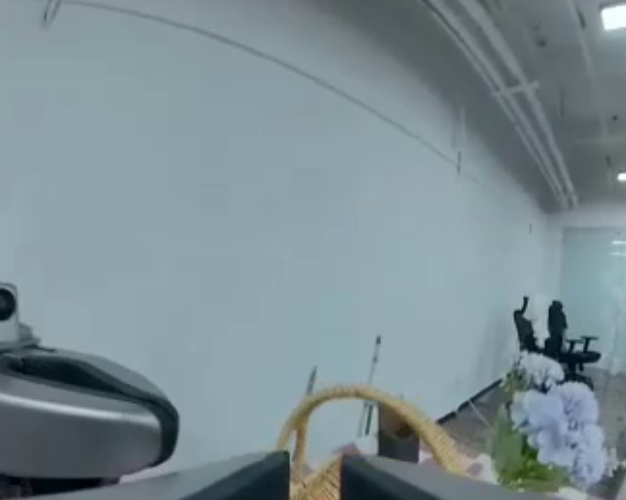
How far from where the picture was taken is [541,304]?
91.92 inches

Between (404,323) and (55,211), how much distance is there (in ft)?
5.73

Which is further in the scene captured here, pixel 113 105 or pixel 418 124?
pixel 418 124

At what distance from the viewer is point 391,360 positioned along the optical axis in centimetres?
159.8

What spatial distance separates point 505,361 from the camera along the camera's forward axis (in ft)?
9.36

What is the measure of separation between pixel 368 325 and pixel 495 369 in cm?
224.0

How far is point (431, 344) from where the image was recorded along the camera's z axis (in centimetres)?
186.4

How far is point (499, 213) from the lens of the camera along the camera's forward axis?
8.697 feet

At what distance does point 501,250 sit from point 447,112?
4.853ft

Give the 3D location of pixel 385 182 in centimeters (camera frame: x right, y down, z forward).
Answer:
(39.9, -38.3, 160.9)

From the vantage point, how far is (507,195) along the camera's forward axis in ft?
9.23

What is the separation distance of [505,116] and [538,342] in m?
2.45

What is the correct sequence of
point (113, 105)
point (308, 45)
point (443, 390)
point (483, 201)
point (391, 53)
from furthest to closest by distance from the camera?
1. point (483, 201)
2. point (443, 390)
3. point (391, 53)
4. point (308, 45)
5. point (113, 105)

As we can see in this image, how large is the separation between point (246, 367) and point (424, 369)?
4.313 ft

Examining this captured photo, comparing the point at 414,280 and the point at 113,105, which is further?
the point at 414,280

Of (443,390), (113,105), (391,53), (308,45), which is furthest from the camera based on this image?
(443,390)

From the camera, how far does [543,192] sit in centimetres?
390.8

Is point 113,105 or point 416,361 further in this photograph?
point 416,361

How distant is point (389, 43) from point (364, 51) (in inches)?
11.66

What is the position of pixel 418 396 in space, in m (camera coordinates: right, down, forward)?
(0.739, 1.000, 1.774)

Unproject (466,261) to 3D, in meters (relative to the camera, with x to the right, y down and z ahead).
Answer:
(1.228, 0.062, 2.179)

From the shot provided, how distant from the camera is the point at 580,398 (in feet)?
0.72

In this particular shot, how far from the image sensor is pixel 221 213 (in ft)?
3.50
